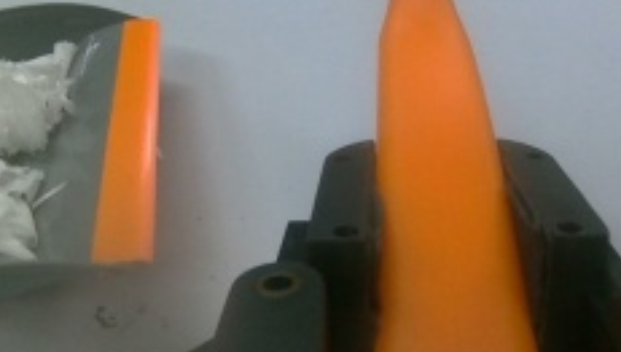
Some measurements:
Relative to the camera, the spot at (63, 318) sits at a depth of 8.9 inches.
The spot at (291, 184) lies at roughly 9.9 inches from the camera.
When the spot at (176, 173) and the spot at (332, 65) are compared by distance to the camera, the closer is the spot at (176, 173).
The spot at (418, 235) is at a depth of 3.4 inches.
